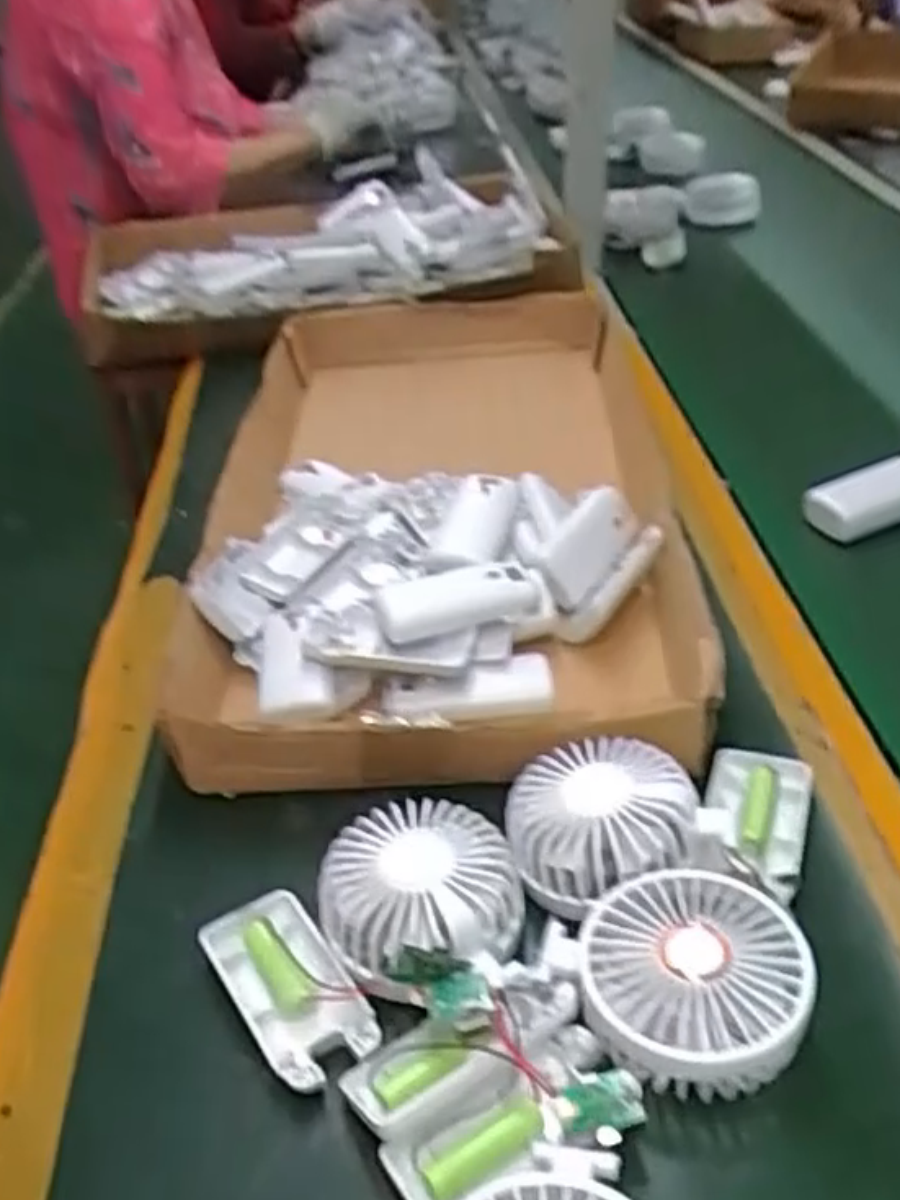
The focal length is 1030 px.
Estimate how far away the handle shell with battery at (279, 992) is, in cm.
43.6
